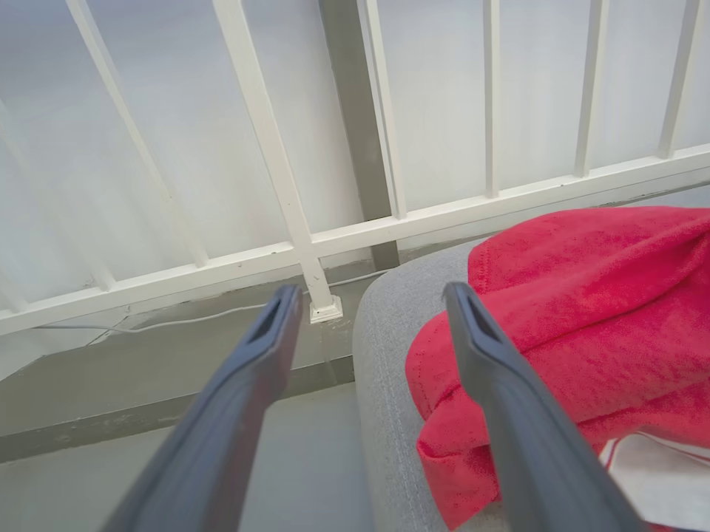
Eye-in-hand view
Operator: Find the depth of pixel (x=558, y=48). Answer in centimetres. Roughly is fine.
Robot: 77cm
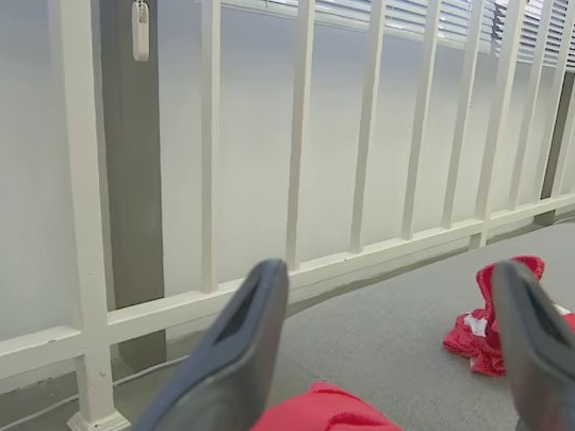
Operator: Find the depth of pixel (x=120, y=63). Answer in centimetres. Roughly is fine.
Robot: 93cm
